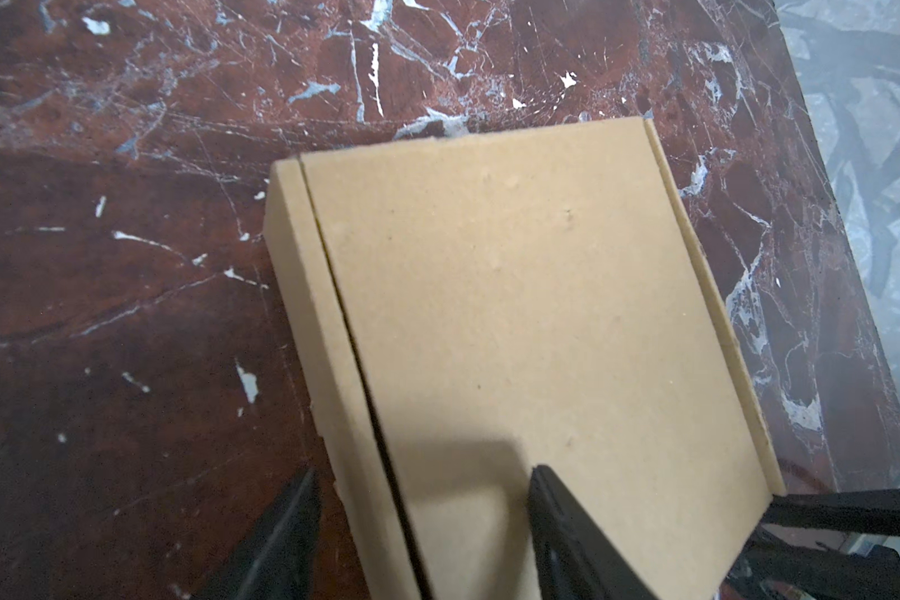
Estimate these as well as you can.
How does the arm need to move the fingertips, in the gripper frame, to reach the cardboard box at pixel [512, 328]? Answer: Right by 2.5 cm, then up by 2.8 cm, then forward by 2.4 cm
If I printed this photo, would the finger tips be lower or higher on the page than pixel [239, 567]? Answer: Higher
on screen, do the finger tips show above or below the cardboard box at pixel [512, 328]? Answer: Below
